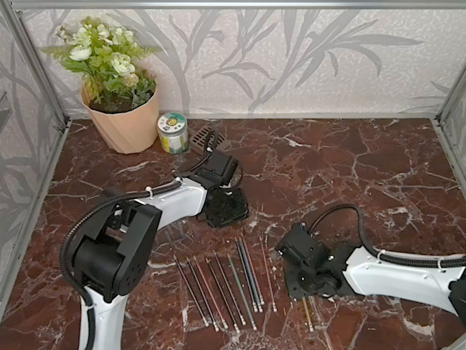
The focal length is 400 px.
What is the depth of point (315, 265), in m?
0.699
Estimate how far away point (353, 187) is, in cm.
106.7
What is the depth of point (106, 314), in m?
0.569
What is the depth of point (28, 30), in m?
1.021
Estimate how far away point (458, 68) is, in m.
1.142
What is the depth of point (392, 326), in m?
0.845
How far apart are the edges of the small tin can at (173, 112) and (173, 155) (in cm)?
12.1
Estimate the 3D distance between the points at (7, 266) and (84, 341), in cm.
50.2
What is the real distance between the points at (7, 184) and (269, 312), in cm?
70.9
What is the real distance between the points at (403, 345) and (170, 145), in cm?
73.3
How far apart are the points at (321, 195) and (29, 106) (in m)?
0.830
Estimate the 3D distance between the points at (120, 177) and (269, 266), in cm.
46.7
